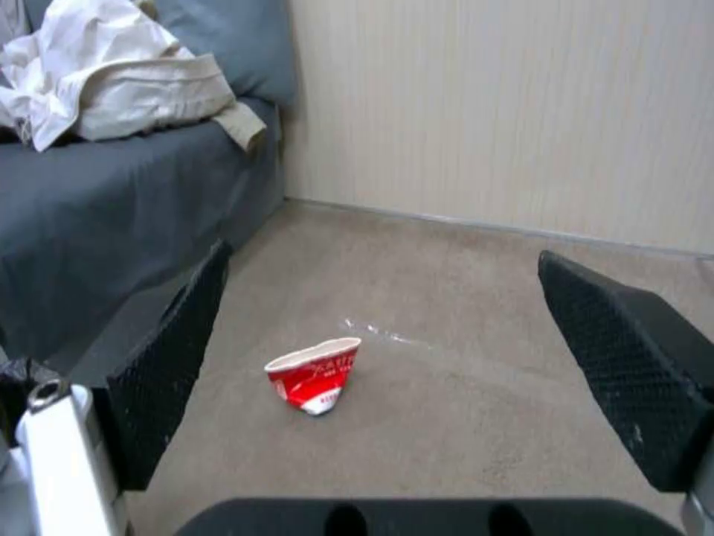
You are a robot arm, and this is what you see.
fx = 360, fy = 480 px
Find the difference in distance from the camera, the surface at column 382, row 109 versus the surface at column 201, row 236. 18.8 centimeters
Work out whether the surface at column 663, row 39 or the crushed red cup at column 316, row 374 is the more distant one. The surface at column 663, row 39
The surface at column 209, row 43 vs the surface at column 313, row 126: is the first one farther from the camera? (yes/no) No
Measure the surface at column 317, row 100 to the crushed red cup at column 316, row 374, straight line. 67.7 centimeters
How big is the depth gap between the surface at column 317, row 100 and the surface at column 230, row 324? 27.2 centimeters
